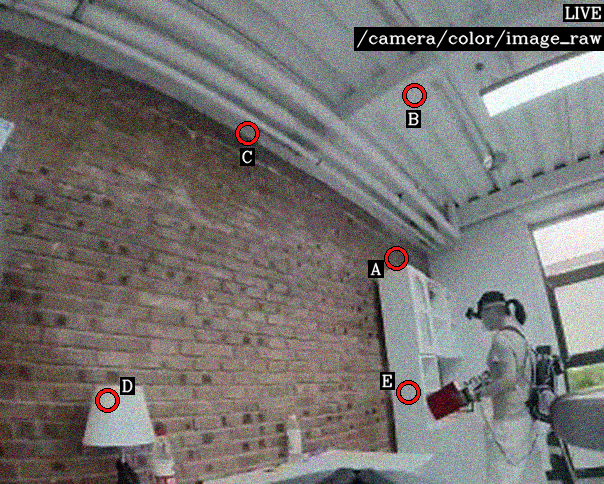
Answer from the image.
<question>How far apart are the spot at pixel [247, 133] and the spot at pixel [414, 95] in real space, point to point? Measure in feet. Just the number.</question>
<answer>3.7</answer>
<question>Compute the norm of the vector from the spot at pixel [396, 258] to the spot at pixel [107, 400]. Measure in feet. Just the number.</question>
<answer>7.9</answer>
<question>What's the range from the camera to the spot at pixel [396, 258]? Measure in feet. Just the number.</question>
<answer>8.6</answer>
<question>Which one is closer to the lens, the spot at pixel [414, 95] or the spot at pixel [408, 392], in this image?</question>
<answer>spot at pixel [408, 392]</answer>
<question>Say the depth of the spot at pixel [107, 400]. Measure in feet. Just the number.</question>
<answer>2.3</answer>
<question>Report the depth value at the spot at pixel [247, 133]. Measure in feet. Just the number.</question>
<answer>6.0</answer>
